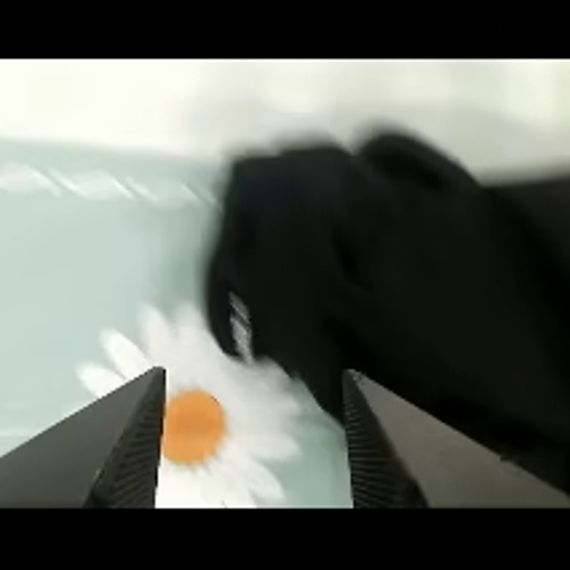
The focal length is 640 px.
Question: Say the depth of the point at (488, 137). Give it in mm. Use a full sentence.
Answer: In this image, the depth of the point at (488, 137) is roughly 390 millimeters.

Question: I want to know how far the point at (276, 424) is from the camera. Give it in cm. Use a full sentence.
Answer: The point at (276, 424) has a depth from the camera of 34.1 centimeters.

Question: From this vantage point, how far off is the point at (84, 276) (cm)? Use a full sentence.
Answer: Relative to the camera, the point at (84, 276) sits at a depth of 30.5 centimeters.

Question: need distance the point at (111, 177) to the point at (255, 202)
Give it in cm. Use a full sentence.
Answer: The distance from the point at (111, 177) to the point at (255, 202) is 7.1 centimeters.

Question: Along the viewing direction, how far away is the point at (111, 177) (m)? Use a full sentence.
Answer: The depth of the point at (111, 177) is 0.309 meters.

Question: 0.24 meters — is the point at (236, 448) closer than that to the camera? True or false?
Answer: false

